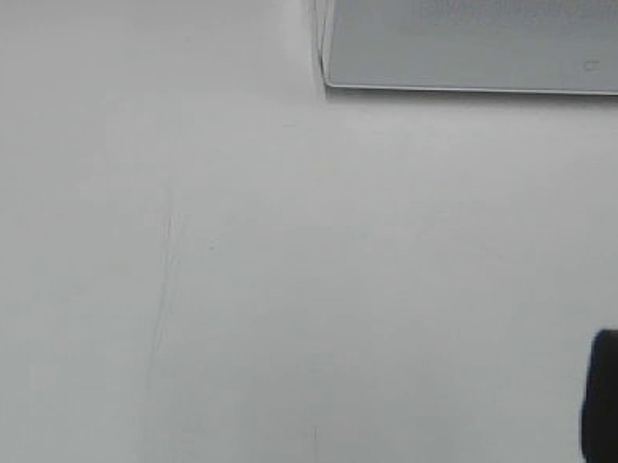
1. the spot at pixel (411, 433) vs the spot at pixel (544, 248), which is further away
spot at pixel (544, 248)
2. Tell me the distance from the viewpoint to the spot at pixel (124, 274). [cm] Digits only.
43.1
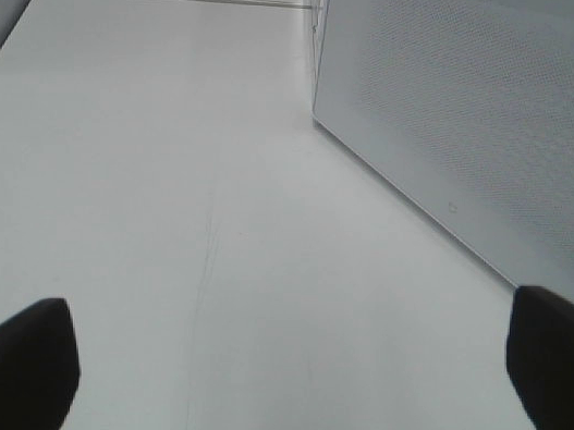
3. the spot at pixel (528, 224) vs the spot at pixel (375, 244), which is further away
spot at pixel (375, 244)
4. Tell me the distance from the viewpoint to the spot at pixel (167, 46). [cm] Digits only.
61.1
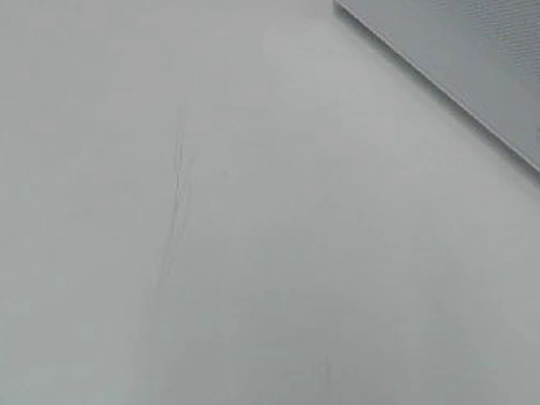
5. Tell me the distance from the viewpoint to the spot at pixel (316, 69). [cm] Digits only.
48.9
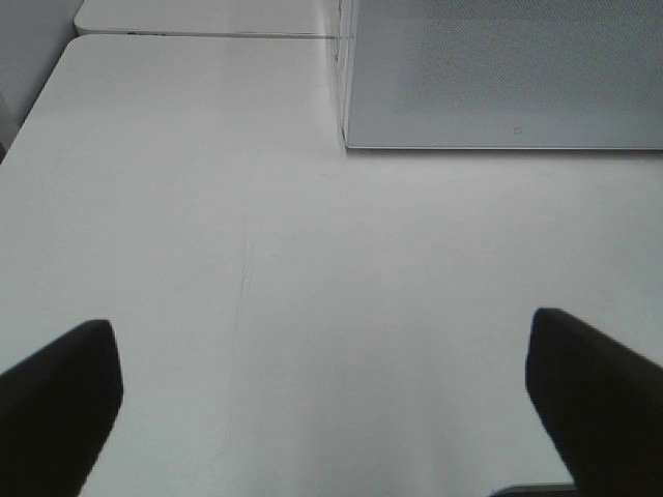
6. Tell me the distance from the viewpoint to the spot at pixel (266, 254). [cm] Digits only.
44.8
